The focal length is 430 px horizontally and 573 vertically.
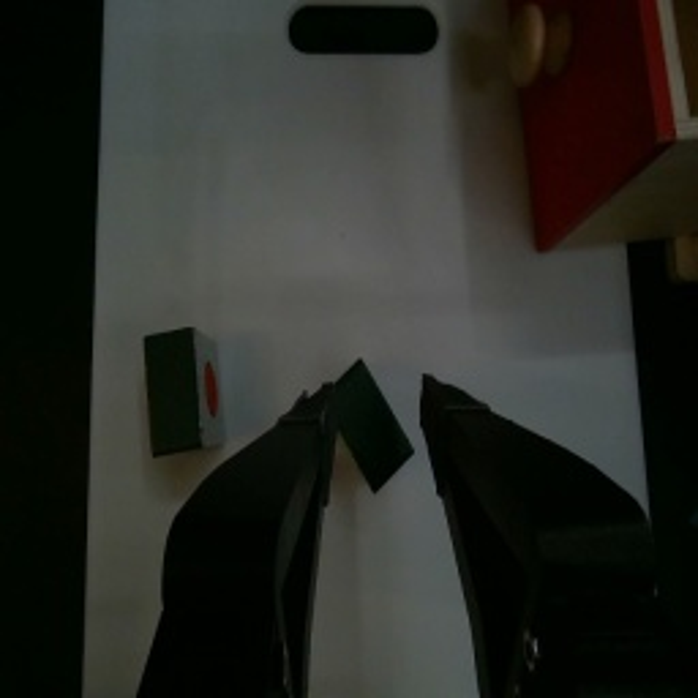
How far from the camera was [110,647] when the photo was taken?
0.631 ft

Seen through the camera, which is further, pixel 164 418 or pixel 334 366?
pixel 334 366

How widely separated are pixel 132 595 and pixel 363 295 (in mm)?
152

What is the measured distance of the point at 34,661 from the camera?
189 mm

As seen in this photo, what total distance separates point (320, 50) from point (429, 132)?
0.067 meters

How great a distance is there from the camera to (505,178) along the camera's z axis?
22.6 centimetres

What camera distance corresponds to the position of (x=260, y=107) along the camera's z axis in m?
0.224

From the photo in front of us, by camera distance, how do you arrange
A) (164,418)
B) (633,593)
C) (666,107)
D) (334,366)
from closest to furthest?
(633,593)
(666,107)
(164,418)
(334,366)

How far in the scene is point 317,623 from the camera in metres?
0.198

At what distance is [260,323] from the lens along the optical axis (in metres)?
0.212

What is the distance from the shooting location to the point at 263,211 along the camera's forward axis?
0.218 meters

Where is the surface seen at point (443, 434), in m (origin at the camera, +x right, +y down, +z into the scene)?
(0.025, 0.018, 0.118)

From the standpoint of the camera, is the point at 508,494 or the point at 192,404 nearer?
the point at 508,494

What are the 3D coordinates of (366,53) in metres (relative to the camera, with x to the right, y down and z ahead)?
(0.008, -0.121, 0.230)

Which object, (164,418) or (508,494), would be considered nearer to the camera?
(508,494)

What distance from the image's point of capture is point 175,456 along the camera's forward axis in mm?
203

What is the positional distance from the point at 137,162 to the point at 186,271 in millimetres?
51

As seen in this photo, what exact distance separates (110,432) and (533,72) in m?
0.235

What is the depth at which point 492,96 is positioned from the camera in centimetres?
23.1

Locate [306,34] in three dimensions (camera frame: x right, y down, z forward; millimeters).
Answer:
(-24, -128, 229)

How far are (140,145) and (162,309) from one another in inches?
2.60

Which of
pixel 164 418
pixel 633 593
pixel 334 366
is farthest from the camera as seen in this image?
pixel 334 366

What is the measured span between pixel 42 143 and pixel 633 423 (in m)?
0.321
